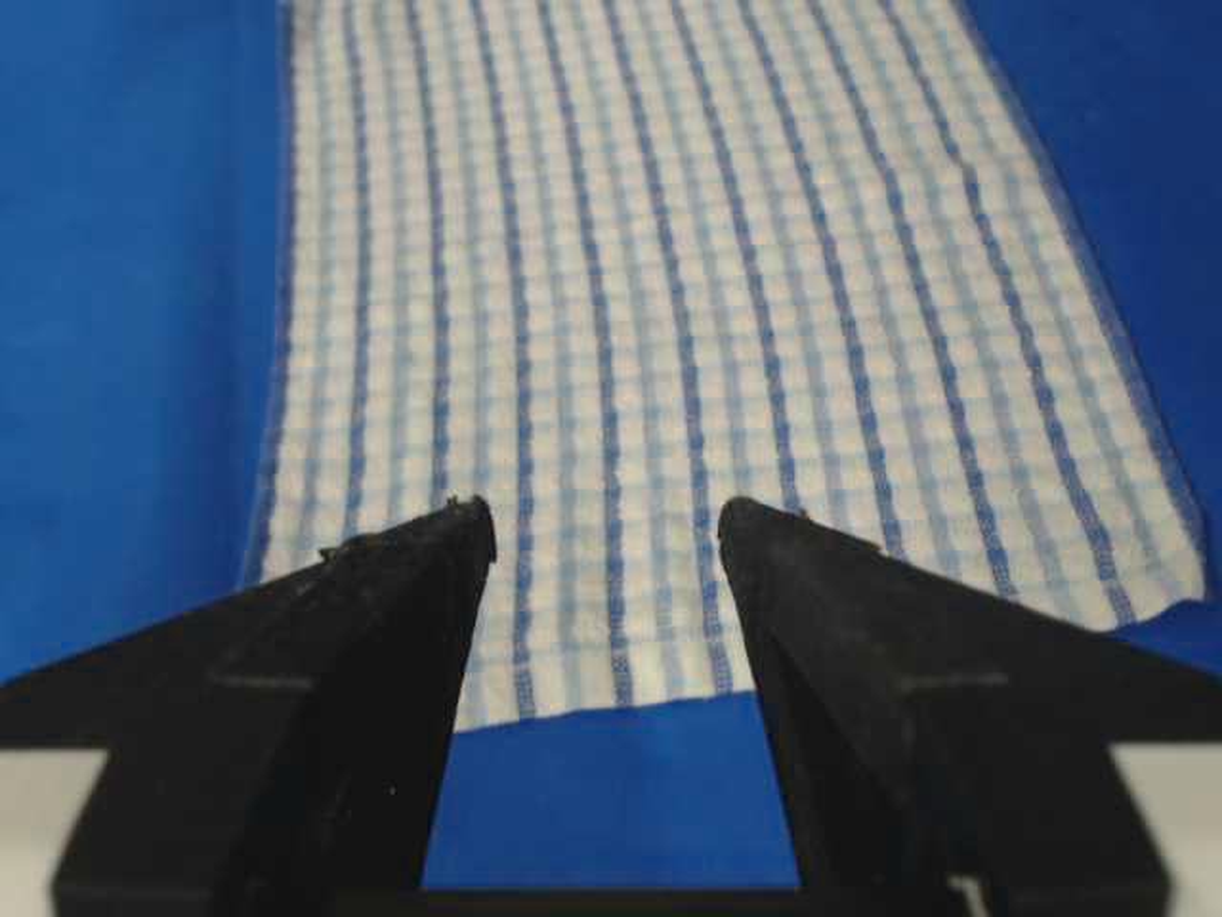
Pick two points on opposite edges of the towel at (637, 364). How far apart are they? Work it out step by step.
Physical size: about 27.6 cm
Edges: (275, 364), (1135, 364)
Apparent size = 1135 - 275 = 860 px
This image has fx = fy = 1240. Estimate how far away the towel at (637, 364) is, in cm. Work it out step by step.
Depth = focal length * physical size / apparent size = 1240 * 27.6 / 860 = 39.8 cm
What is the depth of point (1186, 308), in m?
0.395
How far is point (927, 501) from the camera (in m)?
0.362
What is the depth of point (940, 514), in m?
0.359
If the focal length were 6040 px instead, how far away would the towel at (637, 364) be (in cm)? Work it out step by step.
Depth = focal length * physical size / apparent size = 6040 * 27.6 / 860 = 193.8 cm
